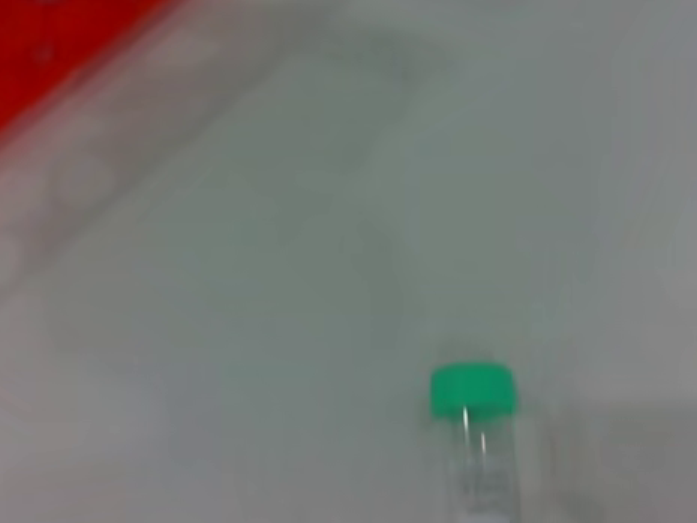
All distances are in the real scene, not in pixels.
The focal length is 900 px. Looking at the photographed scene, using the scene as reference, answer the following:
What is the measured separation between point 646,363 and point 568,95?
95mm

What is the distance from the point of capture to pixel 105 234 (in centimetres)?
27.7

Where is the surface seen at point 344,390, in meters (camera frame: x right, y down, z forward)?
(-0.001, 0.037, 0.259)

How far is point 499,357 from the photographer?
10.43 inches

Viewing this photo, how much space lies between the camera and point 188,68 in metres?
0.305

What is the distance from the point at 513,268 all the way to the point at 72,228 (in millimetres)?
135

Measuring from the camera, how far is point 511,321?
0.270 metres

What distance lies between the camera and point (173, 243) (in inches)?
10.87

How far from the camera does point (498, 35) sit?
12.42 inches

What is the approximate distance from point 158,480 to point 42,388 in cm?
4.3

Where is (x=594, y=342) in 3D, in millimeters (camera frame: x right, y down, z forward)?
(72, 24, 268)

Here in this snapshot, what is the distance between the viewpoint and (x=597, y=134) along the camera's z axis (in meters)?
0.299

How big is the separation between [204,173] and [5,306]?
7.2cm

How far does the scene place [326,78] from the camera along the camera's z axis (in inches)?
12.00

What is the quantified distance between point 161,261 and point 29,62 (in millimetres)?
83

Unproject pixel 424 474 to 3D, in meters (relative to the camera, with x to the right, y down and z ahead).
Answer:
(0.021, 0.058, 0.250)

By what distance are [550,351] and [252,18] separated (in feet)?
0.498

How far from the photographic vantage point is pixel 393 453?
0.827 feet
